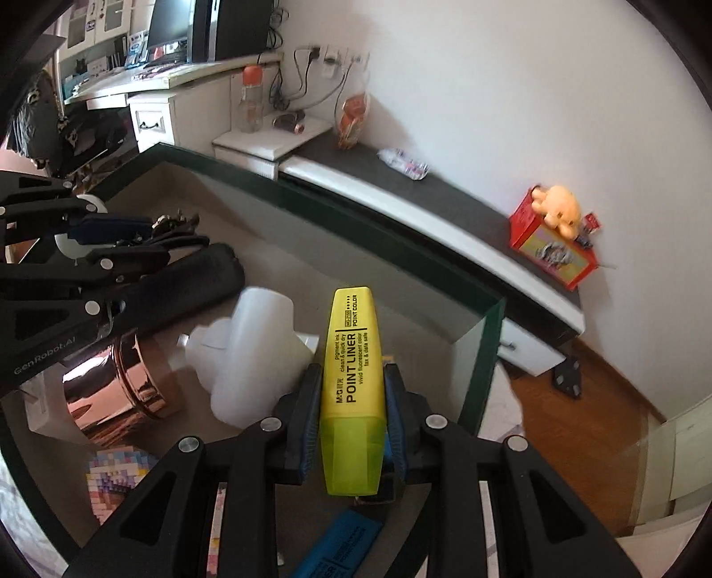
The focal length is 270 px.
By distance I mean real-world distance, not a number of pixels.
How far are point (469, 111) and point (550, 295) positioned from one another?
2.223 feet

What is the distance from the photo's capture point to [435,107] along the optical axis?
2.429 feet

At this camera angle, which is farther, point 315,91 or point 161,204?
point 315,91

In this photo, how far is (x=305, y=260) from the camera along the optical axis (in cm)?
18.1

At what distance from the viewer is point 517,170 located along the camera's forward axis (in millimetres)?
768

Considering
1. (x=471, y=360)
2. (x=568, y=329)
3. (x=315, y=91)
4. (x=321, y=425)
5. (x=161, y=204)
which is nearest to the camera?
(x=321, y=425)

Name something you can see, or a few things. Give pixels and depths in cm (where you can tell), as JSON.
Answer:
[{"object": "shiny copper-coloured round tin", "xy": [119, 387]}, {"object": "big green-edged box", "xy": [487, 347], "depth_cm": 12.2}, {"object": "yellow highlighter", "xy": [353, 382], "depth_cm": 10.5}, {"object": "blue marker", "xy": [337, 547]}]

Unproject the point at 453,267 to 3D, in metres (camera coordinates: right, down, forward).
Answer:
(0.054, -0.019, 0.136)

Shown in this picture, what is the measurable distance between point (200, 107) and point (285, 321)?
3.080 ft

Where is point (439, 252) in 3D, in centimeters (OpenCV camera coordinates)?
(26.0, -15.1, 75.9)

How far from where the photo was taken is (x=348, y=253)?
15.9 cm

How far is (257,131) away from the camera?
0.815 m

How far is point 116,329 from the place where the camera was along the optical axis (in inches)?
4.57

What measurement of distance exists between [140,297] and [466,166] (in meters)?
1.046

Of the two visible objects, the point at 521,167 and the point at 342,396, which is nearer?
the point at 342,396

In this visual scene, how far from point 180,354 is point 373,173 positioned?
33.62 inches

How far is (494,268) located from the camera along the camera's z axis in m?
0.715

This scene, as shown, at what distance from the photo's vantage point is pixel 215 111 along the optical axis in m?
0.684
